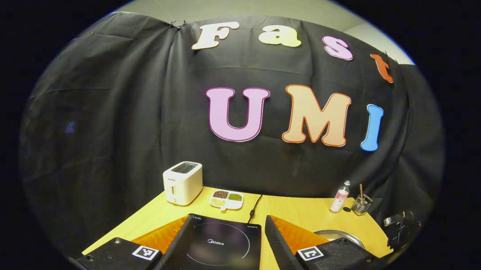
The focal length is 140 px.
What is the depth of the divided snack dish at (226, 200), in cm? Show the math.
Actual size ≈ 15.2 cm
Endpoints: (210, 198), (243, 203)
Size in pixels = √((243 - 210)² + (203 - 198)²) = 33 px
Depth = focal length × actual size / size in pixels = 140 × 15.2 / 33 = 64.5 cm
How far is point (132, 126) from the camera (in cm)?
62.2
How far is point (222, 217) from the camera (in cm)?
51.9
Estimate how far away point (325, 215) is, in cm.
50.8
